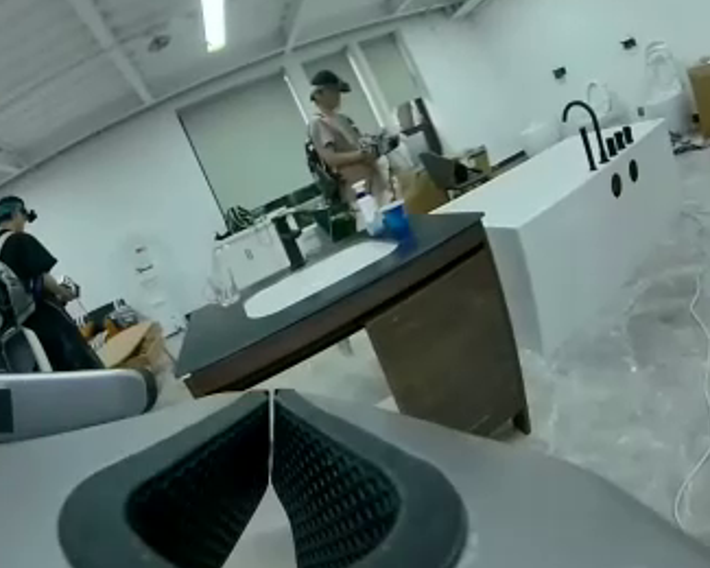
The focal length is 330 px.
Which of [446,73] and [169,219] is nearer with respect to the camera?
[169,219]

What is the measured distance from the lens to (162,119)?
327.3 cm

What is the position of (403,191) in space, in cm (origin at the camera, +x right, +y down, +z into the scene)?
(51.4, -93.7, 336.8)

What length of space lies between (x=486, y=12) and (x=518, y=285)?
198.18 inches

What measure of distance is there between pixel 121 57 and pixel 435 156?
299.5 centimetres

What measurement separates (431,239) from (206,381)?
1.953ft

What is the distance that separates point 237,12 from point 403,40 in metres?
2.70

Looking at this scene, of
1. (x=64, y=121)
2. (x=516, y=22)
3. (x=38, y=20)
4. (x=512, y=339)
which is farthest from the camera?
(x=516, y=22)

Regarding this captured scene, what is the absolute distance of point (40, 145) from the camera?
256.7 cm

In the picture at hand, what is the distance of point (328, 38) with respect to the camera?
12.719 ft

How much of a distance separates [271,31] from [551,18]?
3.67 metres

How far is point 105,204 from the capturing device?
3.17 metres

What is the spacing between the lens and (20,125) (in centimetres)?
203.6

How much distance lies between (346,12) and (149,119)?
3021 millimetres

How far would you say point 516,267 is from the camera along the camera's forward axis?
49.56 inches

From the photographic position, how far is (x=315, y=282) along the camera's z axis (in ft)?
2.72

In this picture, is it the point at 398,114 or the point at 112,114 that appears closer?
the point at 112,114

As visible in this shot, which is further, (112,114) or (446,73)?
(446,73)

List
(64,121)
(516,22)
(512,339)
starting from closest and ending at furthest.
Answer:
(512,339)
(64,121)
(516,22)

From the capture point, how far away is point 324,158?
1970 mm

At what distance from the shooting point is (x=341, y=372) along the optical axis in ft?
5.91

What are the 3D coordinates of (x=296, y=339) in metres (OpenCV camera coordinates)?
(-0.117, 0.116, 0.674)

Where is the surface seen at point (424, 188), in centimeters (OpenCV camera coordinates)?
(73.1, -94.2, 332.6)
